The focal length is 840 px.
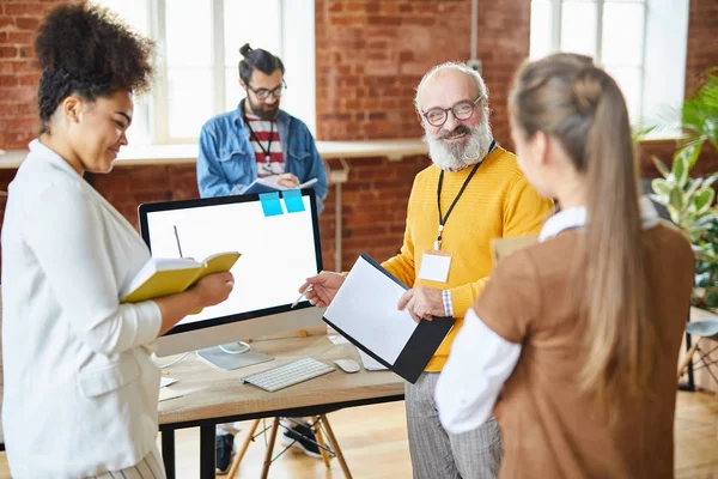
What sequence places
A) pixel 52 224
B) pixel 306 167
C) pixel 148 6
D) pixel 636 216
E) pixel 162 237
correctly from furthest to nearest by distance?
pixel 148 6
pixel 306 167
pixel 162 237
pixel 52 224
pixel 636 216

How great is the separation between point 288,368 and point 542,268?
4.34 feet

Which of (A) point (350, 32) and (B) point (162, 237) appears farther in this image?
(A) point (350, 32)

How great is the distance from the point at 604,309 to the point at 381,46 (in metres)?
4.46

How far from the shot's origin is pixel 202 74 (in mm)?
5266

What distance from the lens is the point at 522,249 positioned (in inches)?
48.0

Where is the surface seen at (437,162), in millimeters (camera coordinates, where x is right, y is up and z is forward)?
(206, 203, 2205)

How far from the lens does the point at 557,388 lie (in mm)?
1232

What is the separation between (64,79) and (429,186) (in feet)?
3.41

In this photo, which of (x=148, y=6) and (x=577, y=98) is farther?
(x=148, y=6)

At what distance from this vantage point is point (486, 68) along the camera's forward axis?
5762 mm

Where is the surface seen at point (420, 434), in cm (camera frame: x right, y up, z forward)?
(16, -51, 221)

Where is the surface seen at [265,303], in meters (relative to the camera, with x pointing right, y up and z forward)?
(-0.27, -0.18, 2.40)

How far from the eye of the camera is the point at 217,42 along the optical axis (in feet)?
17.2

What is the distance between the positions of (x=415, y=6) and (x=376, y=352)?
3.79m

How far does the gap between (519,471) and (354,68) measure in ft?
14.2

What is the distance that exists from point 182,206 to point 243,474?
1535mm

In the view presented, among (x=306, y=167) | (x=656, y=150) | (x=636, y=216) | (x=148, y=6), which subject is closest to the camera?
(x=636, y=216)

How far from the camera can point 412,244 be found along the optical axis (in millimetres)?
2367

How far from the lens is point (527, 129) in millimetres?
1247

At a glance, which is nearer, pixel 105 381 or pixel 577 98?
pixel 577 98

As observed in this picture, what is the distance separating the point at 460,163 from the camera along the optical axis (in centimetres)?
216

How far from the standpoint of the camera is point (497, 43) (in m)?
5.75
